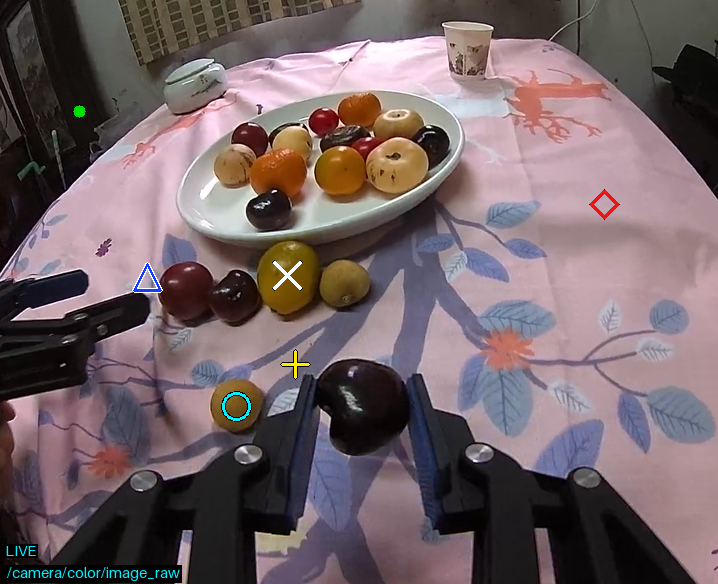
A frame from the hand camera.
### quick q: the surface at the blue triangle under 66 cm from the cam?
yes

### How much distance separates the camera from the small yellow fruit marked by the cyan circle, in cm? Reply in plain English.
About 16.1 cm from the camera.

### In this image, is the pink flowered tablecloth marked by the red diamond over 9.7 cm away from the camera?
yes

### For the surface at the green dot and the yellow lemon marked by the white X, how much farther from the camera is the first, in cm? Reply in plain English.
About 97.8 cm.

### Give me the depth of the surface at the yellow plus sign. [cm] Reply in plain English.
It's roughly 19.3 cm from the lens.

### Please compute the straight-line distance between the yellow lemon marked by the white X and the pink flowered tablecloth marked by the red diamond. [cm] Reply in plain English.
It comes to 22.8 cm.

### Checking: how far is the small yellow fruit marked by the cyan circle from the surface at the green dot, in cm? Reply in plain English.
187.8 cm or so.

